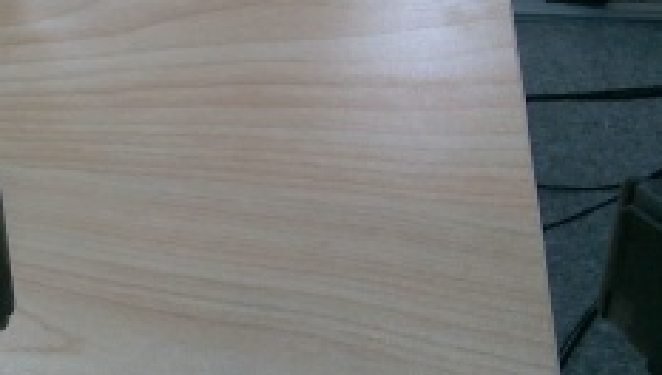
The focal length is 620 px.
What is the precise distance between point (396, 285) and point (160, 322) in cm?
5.3

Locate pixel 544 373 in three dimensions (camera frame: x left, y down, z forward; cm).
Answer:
(-4.2, 3.7, 13.1)

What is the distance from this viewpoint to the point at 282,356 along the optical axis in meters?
0.131

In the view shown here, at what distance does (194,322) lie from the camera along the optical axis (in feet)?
0.444

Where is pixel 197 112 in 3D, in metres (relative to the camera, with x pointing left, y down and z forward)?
(0.040, -0.022, 0.179)

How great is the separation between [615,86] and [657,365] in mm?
1211

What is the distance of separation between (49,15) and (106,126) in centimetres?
6.9

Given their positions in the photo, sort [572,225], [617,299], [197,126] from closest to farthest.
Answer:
[617,299], [197,126], [572,225]

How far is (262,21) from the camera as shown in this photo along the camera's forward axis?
0.687ft

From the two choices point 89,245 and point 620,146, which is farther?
point 620,146

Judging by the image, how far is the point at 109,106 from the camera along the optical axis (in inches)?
7.12

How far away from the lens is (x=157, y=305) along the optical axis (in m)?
0.138

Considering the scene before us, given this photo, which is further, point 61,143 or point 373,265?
point 61,143

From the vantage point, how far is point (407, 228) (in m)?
0.153

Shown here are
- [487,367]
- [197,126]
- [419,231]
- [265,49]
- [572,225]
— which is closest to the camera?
[487,367]

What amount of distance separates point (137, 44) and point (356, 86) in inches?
3.00

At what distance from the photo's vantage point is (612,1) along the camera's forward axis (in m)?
1.354

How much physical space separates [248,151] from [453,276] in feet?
0.207

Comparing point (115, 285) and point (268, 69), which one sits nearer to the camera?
point (115, 285)

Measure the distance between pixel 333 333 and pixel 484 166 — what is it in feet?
0.206

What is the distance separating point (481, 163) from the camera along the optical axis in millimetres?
168

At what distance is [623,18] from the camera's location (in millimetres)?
1320

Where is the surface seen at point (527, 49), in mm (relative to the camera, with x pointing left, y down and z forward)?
(-379, -272, 1255)
